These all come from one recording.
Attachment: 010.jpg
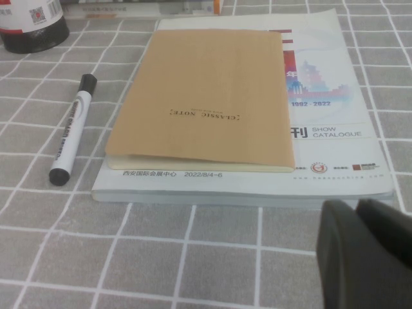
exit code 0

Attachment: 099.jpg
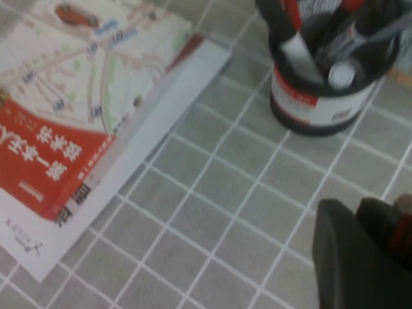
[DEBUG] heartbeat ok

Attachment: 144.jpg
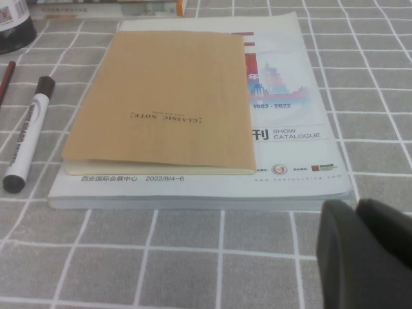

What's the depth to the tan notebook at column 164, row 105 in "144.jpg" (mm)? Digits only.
334
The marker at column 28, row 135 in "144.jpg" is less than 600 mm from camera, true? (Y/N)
Y
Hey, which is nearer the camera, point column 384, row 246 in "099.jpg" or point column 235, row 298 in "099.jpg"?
point column 384, row 246 in "099.jpg"
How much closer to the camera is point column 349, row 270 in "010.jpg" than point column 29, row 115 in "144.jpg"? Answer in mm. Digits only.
270
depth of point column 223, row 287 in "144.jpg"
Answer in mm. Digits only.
237
